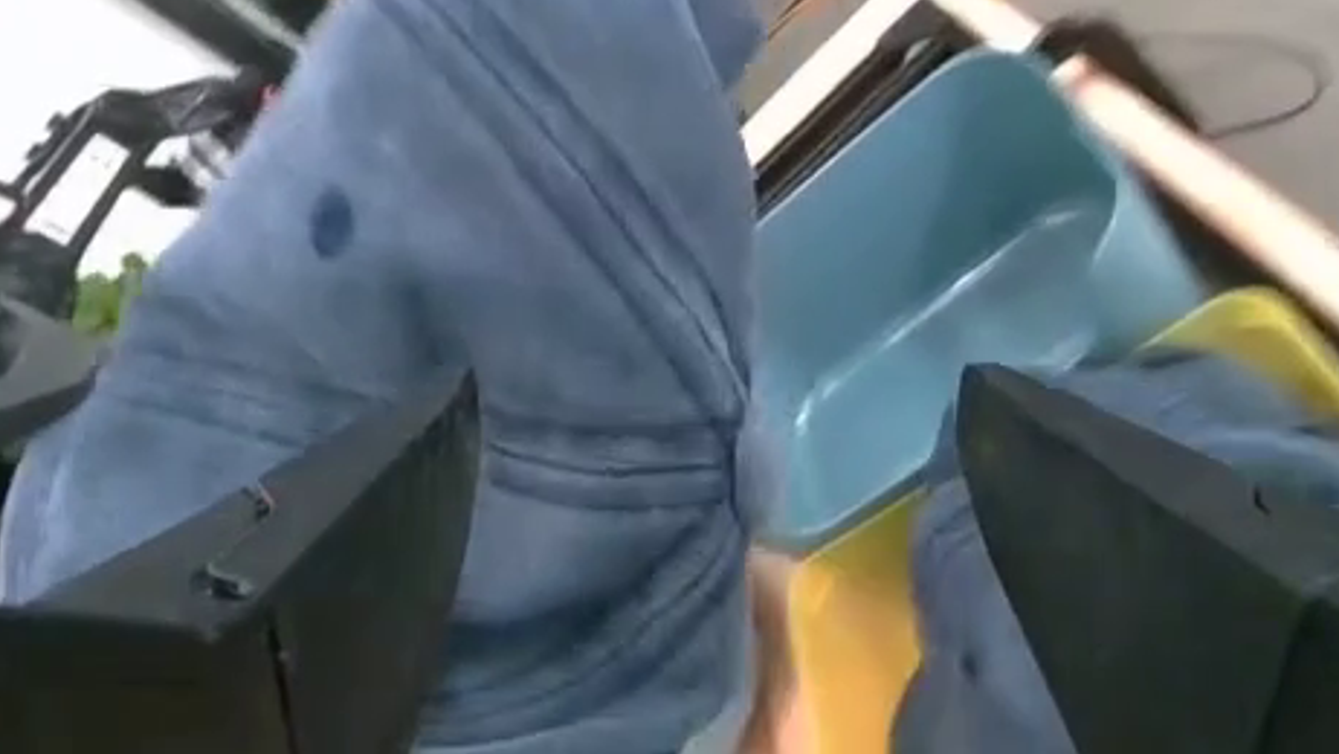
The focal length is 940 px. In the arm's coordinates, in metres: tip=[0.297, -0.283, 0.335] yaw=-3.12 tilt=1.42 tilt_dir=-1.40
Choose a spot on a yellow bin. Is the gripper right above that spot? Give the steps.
Yellow bin: pixel (1270, 334)
Going straight down, the gripper lands at: (756, 414)
Gap right in the picture ≈ 0.056 m
Gap up in the picture ≈ 0.201 m
Picture right, in the arm's axes = (cos(yaw), sin(yaw)) = (cos(-3.12), sin(-3.12)) = (-1.000, -0.022)
Picture up, in the arm's axes = (-sin(yaw), cos(yaw)) = (0.022, -1.000)
Move = gap right * picture right + gap up * picture up = 0.056 * (-1.000, -0.022) + 0.201 * (0.022, -1.000) = (-0.052, -0.202) m
New position = tip + move = (0.297, -0.283) + (-0.052, -0.202) = (0.245, -0.485) m
Distance to move = sqrt((-0.052)^2 + (-0.202)^2) = 0.209 m
Lined up (within 0.02 m)? 0.209 >= 0.02, so no
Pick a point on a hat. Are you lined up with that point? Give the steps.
Hat: pixel (514, 268)
Going straight down, the gripper lands at: (756, 414)
Gap right in the picture ≈ -0.014 m
Gap up in the picture ≈ 0.016 m
Picture right, in the arm's axes = (cos(yaw), sin(yaw)) = (cos(-3.12), sin(-3.12)) = (-1.000, -0.022)
Picture up, in the arm's axes = (-sin(yaw), cos(yaw)) = (0.022, -1.000)
Move = gap right * picture right + gap up * picture up = -0.014 * (-1.000, -0.022) + 0.016 * (0.022, -1.000) = (0.014, -0.016) m
New position = tip + move = (0.297, -0.283) + (0.014, -0.016) = (0.311, -0.299) m
Distance to move = sqrt(0.014^2 + (-0.016)^2) = 0.021 m
Lined up (within 0.02 m)? 0.021 >= 0.02, so no
